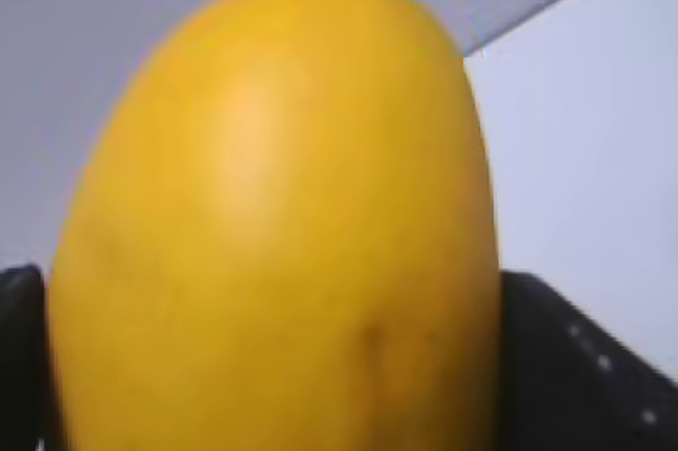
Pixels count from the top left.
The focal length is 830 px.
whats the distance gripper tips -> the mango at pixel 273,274 40 mm
